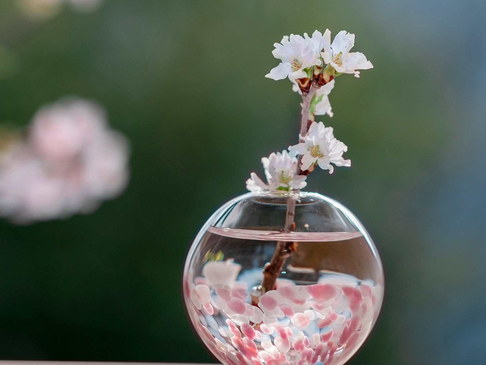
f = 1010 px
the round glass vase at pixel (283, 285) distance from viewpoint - 43.9 cm
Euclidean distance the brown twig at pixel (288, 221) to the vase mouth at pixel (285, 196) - 1.4 cm
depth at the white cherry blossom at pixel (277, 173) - 46.1 cm
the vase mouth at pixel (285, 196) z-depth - 46.0 cm
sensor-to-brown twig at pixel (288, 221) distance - 45.0 cm
